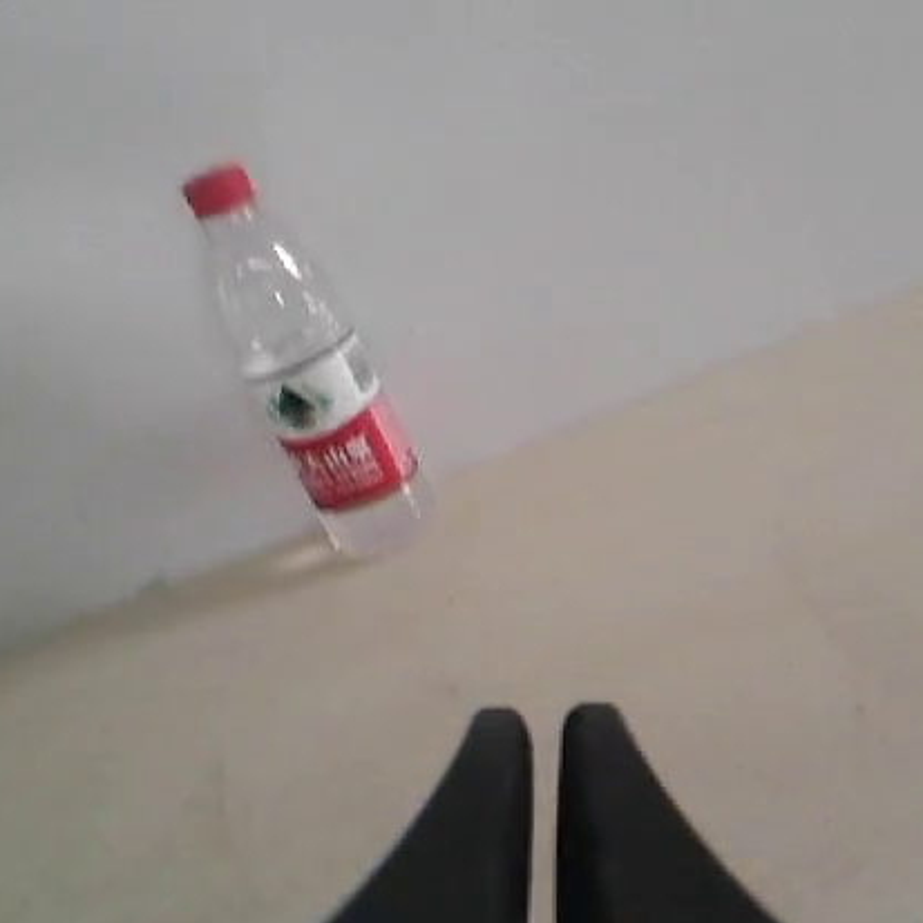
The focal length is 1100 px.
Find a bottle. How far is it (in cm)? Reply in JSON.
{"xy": [311, 378], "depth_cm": 56.7}
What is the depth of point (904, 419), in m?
0.559
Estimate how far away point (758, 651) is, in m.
0.446
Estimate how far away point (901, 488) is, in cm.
50.9
